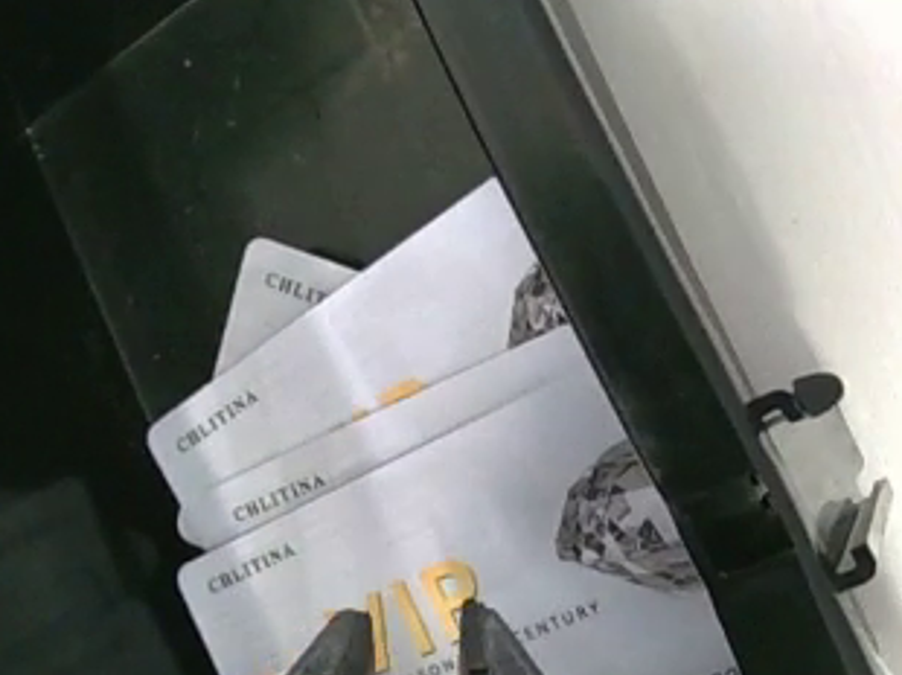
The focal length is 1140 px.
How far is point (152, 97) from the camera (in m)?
0.199
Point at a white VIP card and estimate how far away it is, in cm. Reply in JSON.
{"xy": [286, 280], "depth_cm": 18.3}
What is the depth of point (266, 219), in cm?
19.2
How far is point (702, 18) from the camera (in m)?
0.166
